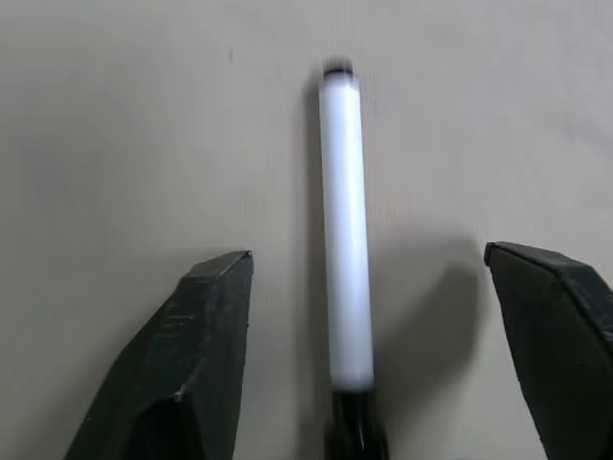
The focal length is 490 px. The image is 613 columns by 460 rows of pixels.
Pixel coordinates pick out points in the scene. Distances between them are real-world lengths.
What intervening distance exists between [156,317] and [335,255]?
4.3 centimetres

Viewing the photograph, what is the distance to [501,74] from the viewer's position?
0.124m

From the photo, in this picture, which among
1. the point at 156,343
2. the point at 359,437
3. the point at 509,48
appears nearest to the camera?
the point at 156,343

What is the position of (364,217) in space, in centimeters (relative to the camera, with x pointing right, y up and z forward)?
(1.3, 0.3, 10.8)

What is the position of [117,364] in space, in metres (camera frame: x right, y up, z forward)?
(-0.026, -0.018, 0.067)

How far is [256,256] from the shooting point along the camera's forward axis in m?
0.113

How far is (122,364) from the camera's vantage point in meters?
0.067

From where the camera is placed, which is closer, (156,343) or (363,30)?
(156,343)

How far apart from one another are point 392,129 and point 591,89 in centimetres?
5.4

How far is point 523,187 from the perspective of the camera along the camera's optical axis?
0.115 meters

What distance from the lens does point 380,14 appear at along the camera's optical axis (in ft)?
0.409

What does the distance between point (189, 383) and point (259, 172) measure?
63mm

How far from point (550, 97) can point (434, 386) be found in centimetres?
8.0

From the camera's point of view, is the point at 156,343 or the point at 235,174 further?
the point at 235,174

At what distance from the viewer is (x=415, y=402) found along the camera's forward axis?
0.342ft

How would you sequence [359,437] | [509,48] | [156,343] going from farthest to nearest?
[509,48] > [359,437] > [156,343]

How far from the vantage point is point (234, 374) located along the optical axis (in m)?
0.083

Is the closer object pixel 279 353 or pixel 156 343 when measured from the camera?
pixel 156 343

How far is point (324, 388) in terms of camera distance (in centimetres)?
10.6

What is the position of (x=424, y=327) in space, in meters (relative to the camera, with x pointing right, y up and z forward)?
(0.026, -0.022, 0.107)

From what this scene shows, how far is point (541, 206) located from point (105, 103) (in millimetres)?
110

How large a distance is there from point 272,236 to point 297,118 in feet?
0.097

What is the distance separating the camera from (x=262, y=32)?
12.1cm
